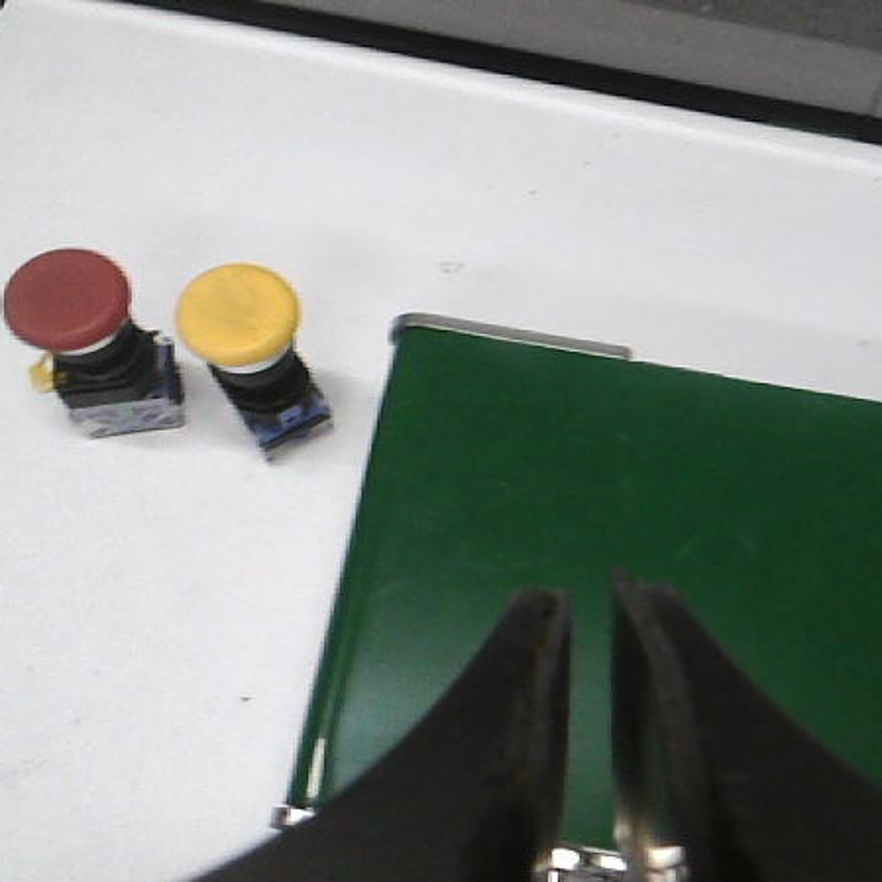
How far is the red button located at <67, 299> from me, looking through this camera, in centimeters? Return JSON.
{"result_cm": 30.9}
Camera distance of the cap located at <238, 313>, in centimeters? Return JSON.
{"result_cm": 31.1}
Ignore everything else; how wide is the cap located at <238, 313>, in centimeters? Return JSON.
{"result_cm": 3.7}
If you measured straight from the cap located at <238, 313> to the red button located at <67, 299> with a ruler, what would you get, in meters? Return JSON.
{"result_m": 0.053}
